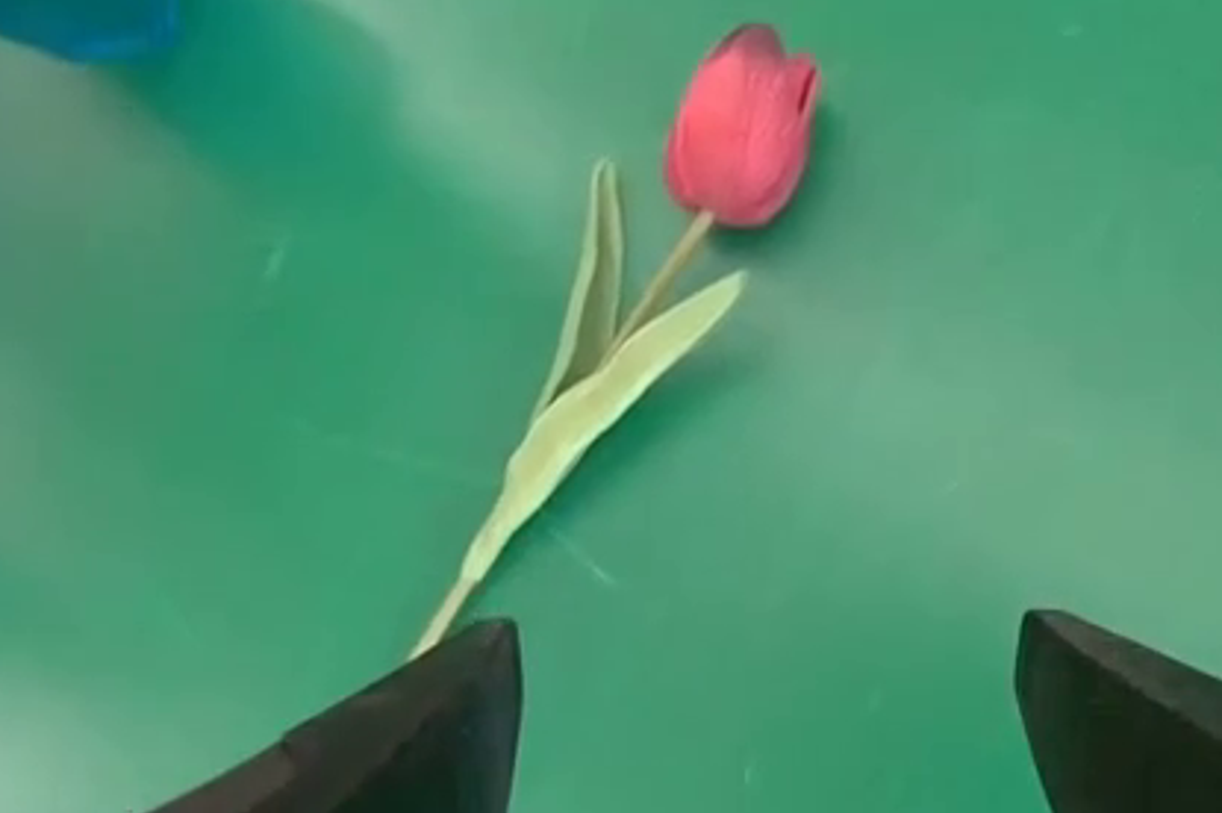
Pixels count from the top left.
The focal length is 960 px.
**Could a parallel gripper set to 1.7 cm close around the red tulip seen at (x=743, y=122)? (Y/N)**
N.

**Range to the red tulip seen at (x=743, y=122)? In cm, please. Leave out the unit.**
22.9

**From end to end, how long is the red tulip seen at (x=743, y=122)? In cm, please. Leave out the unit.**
4.6

